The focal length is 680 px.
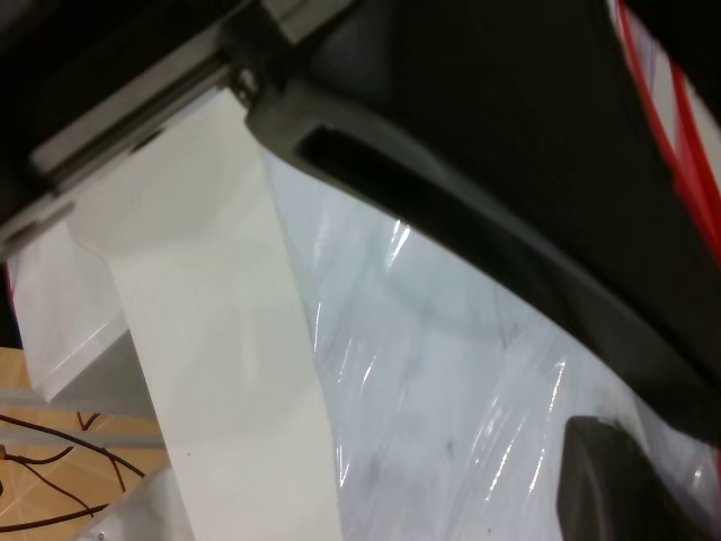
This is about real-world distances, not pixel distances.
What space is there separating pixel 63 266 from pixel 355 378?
0.878m

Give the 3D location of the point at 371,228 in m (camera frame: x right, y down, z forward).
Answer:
(0.008, -0.024, 0.336)

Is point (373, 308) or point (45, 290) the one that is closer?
point (373, 308)

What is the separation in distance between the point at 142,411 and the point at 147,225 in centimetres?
77.6

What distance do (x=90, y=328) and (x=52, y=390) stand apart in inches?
4.65

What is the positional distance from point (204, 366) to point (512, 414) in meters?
0.183

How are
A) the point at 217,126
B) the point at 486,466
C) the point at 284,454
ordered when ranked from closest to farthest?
the point at 486,466 < the point at 284,454 < the point at 217,126

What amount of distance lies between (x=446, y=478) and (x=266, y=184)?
7.43 inches

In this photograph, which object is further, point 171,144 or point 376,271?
point 171,144

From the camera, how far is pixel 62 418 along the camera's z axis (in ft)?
3.881

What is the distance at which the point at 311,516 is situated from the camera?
0.323m

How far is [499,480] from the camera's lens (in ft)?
0.895

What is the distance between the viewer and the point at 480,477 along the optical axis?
278 mm

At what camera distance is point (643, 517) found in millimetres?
88

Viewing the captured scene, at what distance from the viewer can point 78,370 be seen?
39.12 inches

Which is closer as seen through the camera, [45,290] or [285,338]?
[285,338]

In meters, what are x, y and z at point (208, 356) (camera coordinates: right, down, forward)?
(-0.081, 0.045, 0.384)

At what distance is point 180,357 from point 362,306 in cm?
12.8

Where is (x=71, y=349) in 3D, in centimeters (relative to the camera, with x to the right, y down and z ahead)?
(-41.3, 10.8, 100.8)

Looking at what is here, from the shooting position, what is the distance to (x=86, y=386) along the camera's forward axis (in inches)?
40.17

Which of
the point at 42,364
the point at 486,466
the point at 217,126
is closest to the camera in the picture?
the point at 486,466

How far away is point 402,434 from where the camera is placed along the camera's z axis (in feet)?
0.997

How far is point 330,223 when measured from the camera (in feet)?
1.155
